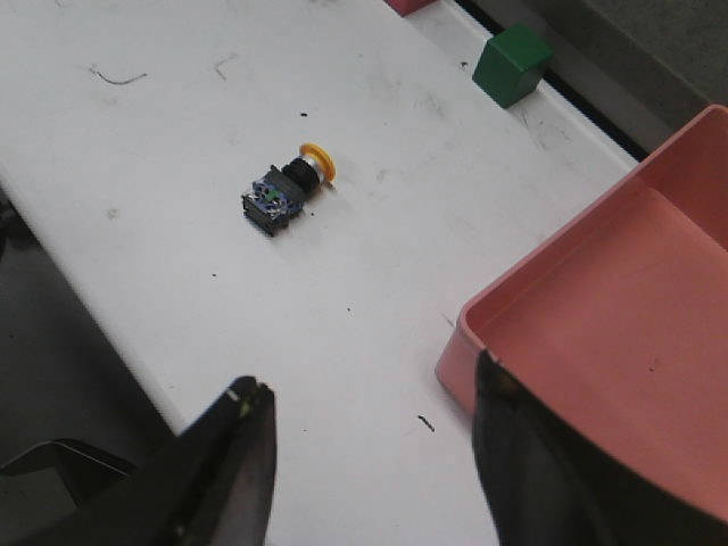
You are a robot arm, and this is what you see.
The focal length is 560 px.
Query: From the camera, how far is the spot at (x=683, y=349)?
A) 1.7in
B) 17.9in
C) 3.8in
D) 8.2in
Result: B
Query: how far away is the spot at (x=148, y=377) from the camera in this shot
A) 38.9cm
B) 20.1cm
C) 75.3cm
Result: A
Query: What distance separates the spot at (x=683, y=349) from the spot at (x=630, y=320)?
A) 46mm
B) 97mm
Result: A
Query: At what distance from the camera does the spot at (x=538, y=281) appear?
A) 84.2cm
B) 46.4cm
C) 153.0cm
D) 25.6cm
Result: B
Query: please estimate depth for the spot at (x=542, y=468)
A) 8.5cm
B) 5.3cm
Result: A
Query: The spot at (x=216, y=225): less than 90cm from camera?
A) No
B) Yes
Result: B
